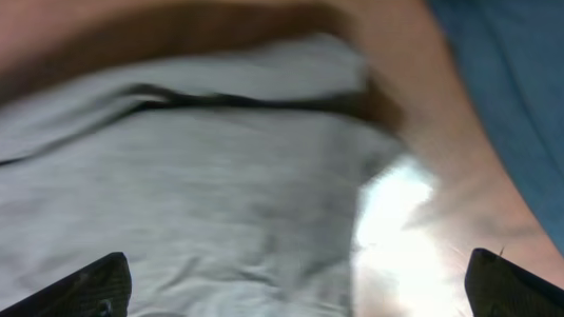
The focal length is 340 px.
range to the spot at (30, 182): 24.6cm.
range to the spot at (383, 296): 25.8cm.
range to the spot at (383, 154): 21.4cm.
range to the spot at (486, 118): 20.2cm.
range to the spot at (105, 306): 8.6cm.
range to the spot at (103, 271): 8.5cm.
